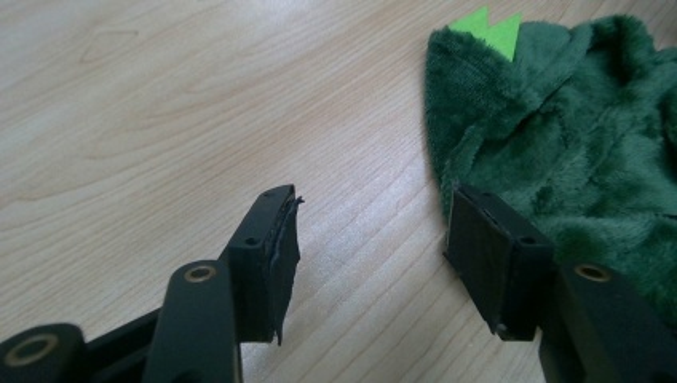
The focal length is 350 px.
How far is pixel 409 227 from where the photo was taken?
5.87 inches

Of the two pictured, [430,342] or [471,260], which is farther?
[430,342]

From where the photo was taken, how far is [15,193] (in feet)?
0.482

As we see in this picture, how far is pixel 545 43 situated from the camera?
17.1 centimetres

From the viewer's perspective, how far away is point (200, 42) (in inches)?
7.12

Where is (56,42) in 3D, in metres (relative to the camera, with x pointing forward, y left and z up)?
(0.177, 0.145, 0.077)

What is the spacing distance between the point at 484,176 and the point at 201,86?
0.141 metres

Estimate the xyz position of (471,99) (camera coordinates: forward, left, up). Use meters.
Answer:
(0.158, -0.061, 0.042)

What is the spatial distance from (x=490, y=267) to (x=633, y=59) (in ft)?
0.521

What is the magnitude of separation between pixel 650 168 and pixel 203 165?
189 millimetres

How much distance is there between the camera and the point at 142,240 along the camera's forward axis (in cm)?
14.2

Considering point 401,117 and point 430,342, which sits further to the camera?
point 401,117

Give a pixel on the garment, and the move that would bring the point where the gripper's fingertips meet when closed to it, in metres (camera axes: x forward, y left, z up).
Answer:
(583,136), offset (0.037, -0.098, 0.032)

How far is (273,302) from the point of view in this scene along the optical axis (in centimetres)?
7.7

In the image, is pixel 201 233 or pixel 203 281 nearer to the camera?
pixel 203 281

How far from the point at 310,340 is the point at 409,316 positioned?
0.039 meters

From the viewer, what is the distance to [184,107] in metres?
0.166

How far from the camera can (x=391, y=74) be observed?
17.9 cm
